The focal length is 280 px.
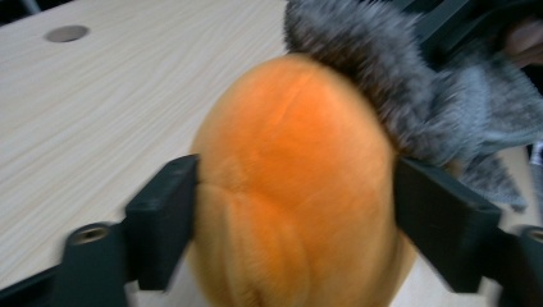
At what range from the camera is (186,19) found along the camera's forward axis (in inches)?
15.33

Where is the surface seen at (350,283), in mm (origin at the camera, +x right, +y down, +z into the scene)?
(27, 44, 95)

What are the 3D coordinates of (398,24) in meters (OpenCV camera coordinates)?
(0.047, -0.048, 0.103)

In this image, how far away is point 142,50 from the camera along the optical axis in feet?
1.08

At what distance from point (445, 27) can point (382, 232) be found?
3.31 inches

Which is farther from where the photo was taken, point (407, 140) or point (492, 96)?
point (492, 96)

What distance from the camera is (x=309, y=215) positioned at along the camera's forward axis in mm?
80

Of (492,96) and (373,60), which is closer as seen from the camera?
(373,60)

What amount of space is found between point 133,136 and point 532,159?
34.1cm

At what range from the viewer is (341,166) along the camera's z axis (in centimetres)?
8.2

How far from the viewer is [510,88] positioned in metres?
0.13

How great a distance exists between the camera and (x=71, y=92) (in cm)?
27.2

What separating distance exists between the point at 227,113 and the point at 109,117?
0.676 feet

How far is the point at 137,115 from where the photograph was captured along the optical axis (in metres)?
0.25

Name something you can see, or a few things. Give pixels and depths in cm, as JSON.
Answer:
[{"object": "bright orange plush toy", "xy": [288, 186], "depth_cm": 8.1}]

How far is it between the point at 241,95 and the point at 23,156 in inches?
8.78

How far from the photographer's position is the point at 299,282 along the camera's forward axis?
0.261 ft

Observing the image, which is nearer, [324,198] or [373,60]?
[324,198]
